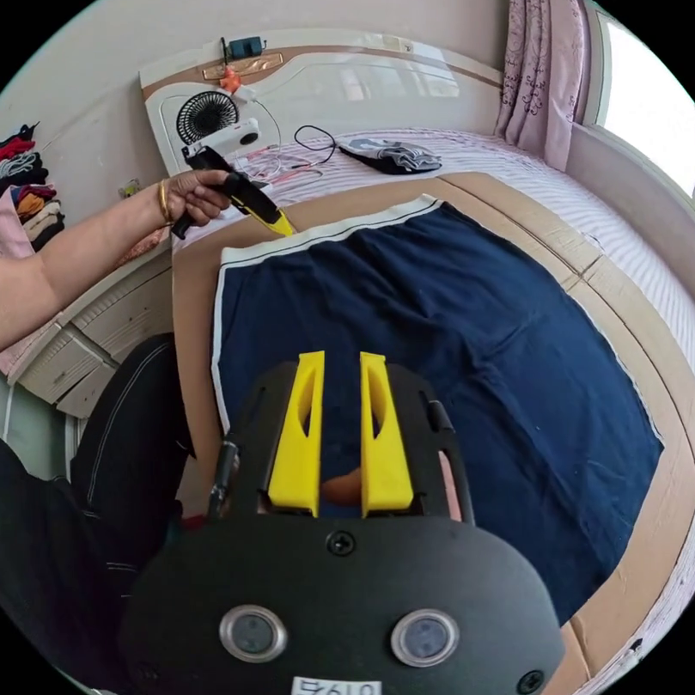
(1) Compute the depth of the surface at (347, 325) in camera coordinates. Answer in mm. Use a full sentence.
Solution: The surface at (347, 325) lies at roughly 361 mm from the camera.
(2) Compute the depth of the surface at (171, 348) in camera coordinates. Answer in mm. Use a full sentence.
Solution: The surface at (171, 348) lies at roughly 433 mm from the camera.
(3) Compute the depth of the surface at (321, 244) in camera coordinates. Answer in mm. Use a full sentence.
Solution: The surface at (321, 244) lies at roughly 458 mm from the camera.
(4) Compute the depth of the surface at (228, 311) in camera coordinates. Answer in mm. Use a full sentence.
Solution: The surface at (228, 311) lies at roughly 382 mm from the camera.
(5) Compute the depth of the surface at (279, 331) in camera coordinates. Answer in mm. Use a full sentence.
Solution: The surface at (279, 331) lies at roughly 360 mm from the camera.
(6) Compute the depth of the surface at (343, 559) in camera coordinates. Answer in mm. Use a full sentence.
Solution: The surface at (343, 559) lies at roughly 40 mm from the camera.
